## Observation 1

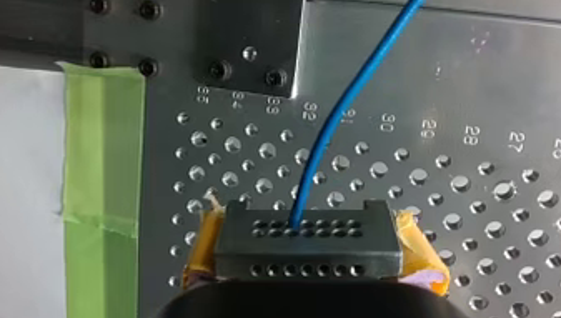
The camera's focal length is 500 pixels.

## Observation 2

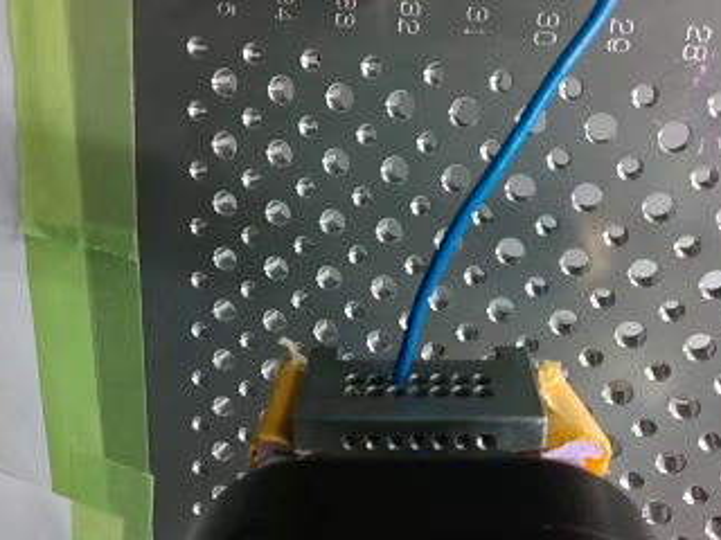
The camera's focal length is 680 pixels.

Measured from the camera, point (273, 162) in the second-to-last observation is 269 millimeters away.
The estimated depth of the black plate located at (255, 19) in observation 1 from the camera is 250 millimeters.
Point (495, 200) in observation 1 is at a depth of 242 millimeters.
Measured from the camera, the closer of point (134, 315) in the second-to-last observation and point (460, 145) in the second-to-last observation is point (460, 145) in the second-to-last observation.
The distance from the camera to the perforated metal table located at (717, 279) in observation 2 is 191 millimeters.
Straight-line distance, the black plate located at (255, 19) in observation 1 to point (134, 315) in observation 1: 197 millimeters.
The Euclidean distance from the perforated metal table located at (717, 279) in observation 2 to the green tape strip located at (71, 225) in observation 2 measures 225 millimeters.
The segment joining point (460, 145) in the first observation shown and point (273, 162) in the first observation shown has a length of 96 millimeters.
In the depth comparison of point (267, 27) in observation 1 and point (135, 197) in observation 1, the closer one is point (267, 27) in observation 1.
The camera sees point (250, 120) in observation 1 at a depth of 267 millimeters.
